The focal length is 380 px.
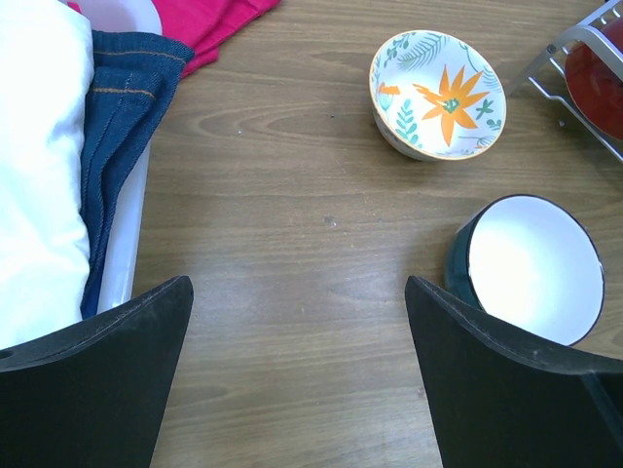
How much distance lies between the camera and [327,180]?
32.8 cm

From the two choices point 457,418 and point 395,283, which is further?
point 395,283

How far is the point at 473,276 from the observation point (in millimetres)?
262

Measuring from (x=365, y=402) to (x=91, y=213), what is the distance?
22.5cm

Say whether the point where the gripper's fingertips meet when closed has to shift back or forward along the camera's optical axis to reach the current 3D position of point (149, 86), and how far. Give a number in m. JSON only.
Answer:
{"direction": "forward", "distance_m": 0.039}

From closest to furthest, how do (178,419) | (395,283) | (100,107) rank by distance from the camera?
(100,107)
(178,419)
(395,283)

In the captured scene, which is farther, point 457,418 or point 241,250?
point 241,250

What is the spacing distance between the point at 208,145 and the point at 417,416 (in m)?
0.272

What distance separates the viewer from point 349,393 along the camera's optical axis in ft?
0.936

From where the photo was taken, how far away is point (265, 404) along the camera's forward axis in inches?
10.73

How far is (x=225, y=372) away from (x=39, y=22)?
0.765ft

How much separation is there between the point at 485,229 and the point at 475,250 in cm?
2.7

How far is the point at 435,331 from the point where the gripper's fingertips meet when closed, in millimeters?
56

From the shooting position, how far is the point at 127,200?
0.185 m

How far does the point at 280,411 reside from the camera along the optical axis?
273 millimetres

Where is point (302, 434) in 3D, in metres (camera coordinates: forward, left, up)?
(0.272, 0.008, -0.140)

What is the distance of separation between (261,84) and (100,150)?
0.644 ft

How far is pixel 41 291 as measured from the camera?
6.28 inches

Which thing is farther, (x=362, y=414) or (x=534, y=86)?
(x=534, y=86)

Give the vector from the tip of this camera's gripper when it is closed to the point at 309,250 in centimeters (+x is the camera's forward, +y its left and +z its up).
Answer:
(16.0, -0.2, 1.0)

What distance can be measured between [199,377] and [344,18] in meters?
0.356

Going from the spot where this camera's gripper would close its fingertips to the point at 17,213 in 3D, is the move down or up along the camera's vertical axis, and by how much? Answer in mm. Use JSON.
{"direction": "up", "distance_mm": 30}

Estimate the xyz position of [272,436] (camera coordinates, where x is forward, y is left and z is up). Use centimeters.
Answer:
(26.8, 3.0, -13.9)

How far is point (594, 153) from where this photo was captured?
1.288ft

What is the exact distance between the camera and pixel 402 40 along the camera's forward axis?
1.045ft

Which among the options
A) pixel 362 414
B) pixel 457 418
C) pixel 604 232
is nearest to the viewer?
pixel 457 418

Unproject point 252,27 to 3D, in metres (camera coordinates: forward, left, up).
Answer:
(0.356, 0.058, 0.198)
